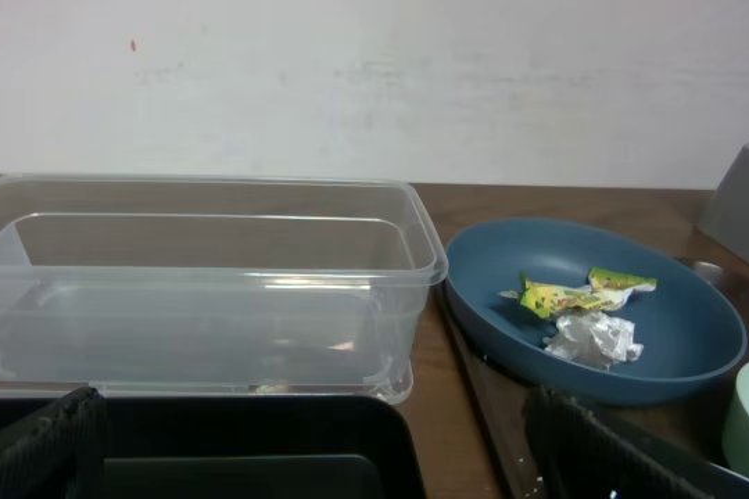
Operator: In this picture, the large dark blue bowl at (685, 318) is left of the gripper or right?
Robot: right
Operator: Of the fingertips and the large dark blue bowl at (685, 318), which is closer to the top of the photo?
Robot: the large dark blue bowl at (685, 318)
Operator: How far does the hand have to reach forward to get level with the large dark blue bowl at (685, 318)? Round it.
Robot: 21 cm
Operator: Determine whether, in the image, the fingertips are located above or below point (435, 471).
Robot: above
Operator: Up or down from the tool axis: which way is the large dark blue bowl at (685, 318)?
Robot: down
